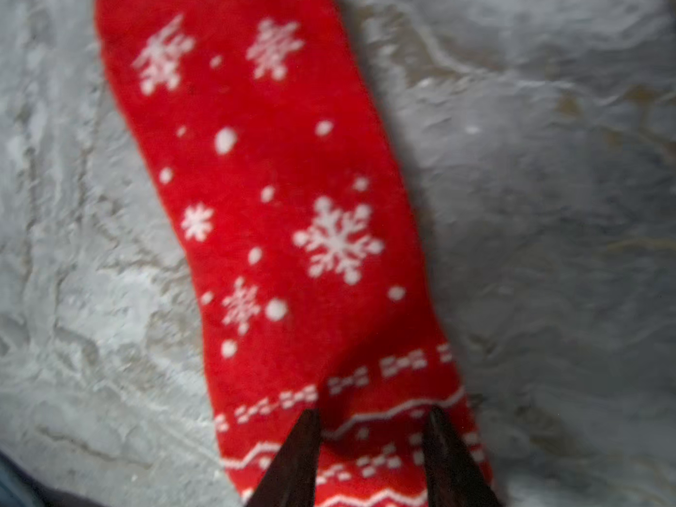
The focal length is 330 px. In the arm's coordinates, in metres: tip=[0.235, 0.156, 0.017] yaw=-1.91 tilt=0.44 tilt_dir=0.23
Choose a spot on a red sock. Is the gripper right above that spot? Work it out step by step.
Red sock: pixel (234, 78)
Spot straight below the gripper: (380, 427)
Offset right in the picture: about -0.045 m
Offset up in the picture: about 0.095 m
Picture right, in the arm's axes = (cos(yaw), sin(yaw)) = (cos(-1.91), sin(-1.91)) = (-0.333, -0.943)
Picture up, in the arm's axes = (-sin(yaw), cos(yaw)) = (0.943, -0.333)
Move = offset right * picture right + offset up * picture up = -0.045 * (-0.333, -0.943) + 0.095 * (0.943, -0.333) = (0.105, 0.011) m
New position = tip + move = (0.235, 0.156) + (0.105, 0.011) = (0.340, 0.167) m
Length of the move = sqrt(0.105^2 + 0.011^2) = 0.106 m
Lined up (within 0.02 m)? 0.106 >= 0.02, so no
